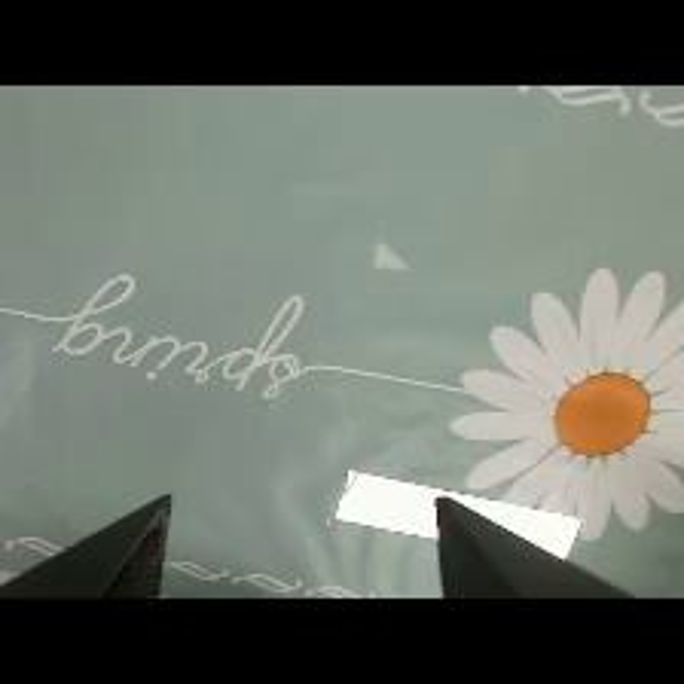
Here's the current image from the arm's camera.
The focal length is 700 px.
From this vantage point, how far off is the spot at (83, 395) (mm)? Write numbers in words. -> two hundred eighty-five millimetres
From this vantage point, how far off is the spot at (364, 236) (mm)? Write numbers in words. -> two hundred fifty-six millimetres
From this vantage point, how far off is the spot at (300, 148) (mm)? Write numbers in words. -> two hundred forty-five millimetres
From this vantage point, how far off is the spot at (480, 453) (mm)? Write numbers in words. -> two hundred ninety-one millimetres
From this vantage point, how far off is the spot at (542, 157) (mm)? Write numbers in words. -> two hundred forty-three millimetres
From this vantage point, how far off is the spot at (254, 416) (mm)? Write numbers in words. -> two hundred eighty-seven millimetres
camera to the spot at (658, 316) distance pls
(Unit: mm) Write numbers in words. -> two hundred sixty-four millimetres
I need the actual distance from the spot at (658, 316) to the spot at (254, 416), not the on-screen one. (Unit: mm) Write numbers in words. -> one hundred fifty-nine millimetres
